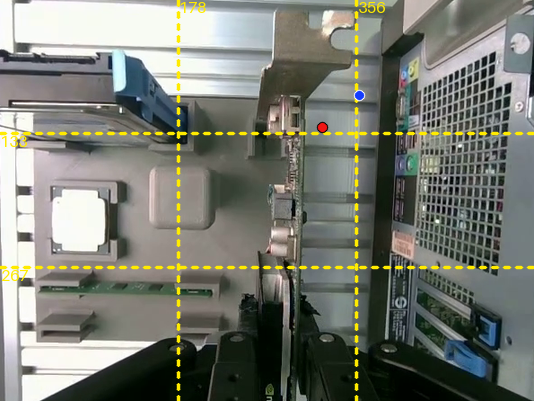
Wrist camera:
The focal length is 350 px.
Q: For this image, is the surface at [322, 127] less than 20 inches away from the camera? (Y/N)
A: Y
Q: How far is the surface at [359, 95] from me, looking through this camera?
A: 12.0 inches
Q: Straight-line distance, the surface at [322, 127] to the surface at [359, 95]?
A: 1.6 inches
